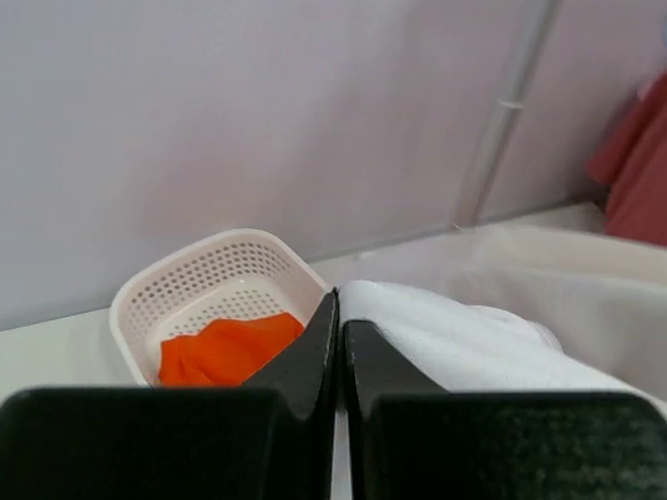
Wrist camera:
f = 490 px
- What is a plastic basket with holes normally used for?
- It is normally used for holding or carrying items such as laundry.
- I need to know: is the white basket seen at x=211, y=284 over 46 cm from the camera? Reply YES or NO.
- YES
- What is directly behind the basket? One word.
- Wall
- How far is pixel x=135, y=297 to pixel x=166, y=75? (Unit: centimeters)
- Best guess: 28.8 cm.
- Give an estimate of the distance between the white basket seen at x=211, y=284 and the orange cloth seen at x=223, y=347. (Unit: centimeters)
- Roughly 15.3 cm in a straight line.
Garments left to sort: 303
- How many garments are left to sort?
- 303 garments
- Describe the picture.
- A dark gripper holds white fabric near a pale perforated basket with an orange cloth in it, in front of a plain wall.
